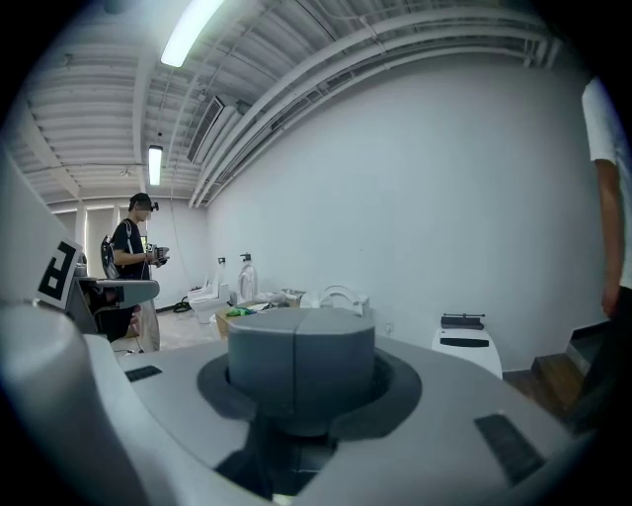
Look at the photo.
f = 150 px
Tell me the distance between the surface at (340, 234) and the surface at (186, 309). Measure in centimetres. No need to be exact. Digits only. 378
which one closer to camera, the surface at (186, 309) or the surface at (428, 267)? surface at (428, 267)
So is the surface at (340, 234) further from the camera than 80 cm, would you say? yes
camera to the surface at (208, 295) longer than camera to the surface at (340, 118)? yes
